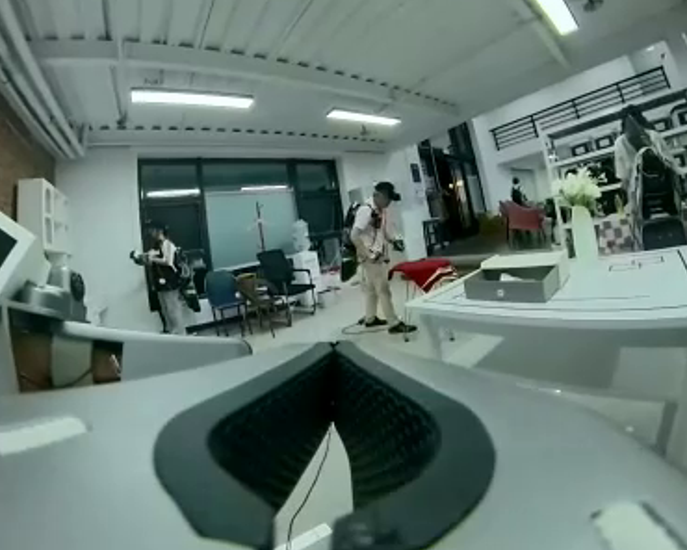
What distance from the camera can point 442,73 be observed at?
2.725 m

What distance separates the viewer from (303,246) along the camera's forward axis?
4.226 m

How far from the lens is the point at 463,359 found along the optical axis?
2.756 feet

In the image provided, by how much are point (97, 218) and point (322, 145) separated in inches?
143.35

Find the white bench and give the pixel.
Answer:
[647,287]

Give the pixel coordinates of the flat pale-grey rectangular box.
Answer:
(515,279)

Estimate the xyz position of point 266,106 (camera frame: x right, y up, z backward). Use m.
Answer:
(-0.994, 2.103, -3.052)

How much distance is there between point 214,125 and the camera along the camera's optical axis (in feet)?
10.723

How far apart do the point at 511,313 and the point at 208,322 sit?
11.549ft

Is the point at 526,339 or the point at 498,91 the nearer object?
the point at 526,339

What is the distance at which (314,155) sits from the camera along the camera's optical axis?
4.558 metres

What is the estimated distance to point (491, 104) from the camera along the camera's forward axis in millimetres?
3383

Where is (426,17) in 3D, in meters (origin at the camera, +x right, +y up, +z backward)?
(0.763, 2.172, -1.731)

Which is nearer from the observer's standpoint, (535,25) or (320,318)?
(535,25)

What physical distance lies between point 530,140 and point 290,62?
4709 millimetres

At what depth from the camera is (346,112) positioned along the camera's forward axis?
288.0 cm

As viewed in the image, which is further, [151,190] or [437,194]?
[437,194]

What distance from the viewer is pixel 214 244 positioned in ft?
12.707

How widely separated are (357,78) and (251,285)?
110.12 inches
